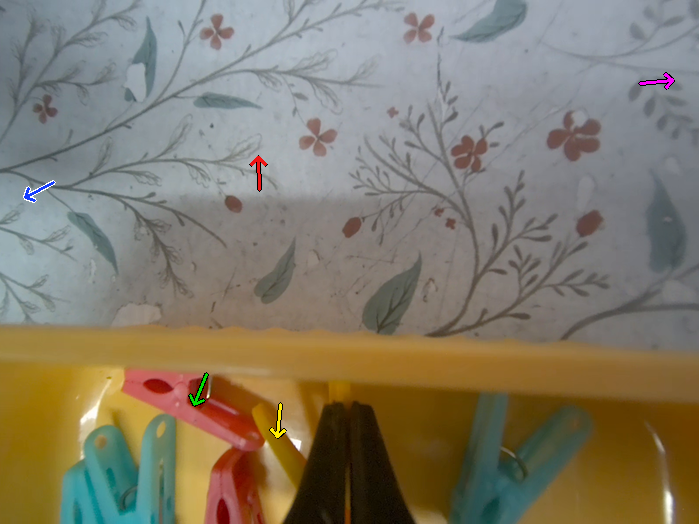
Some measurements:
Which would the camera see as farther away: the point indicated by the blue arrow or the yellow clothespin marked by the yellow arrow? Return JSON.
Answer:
{"value": "point indicated by the blue arrow"}
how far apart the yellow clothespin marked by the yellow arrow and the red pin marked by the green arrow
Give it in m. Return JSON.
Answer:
{"value_m": 0.031}
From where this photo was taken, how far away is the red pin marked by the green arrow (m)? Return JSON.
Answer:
{"value_m": 0.106}
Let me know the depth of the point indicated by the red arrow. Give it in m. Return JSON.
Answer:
{"value_m": 0.119}
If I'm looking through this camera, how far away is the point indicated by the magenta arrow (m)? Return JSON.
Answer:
{"value_m": 0.102}
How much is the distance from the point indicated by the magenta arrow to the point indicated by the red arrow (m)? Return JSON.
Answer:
{"value_m": 0.152}
